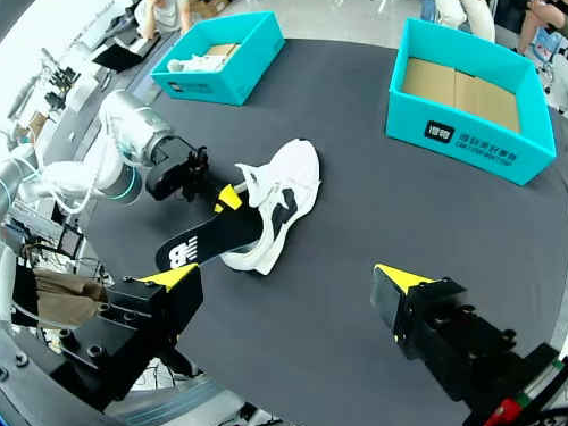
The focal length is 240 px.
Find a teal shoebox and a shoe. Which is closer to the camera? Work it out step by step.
Teal shoebox: pixel (256, 33), depth ≈ 58.3 cm
Shoe: pixel (282, 186), depth ≈ 42.4 cm
Comparison: 42.4 < 58.3
Closer to the camera: shoe
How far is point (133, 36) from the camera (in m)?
2.683
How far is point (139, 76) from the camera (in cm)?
109.2
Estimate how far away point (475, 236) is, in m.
0.352
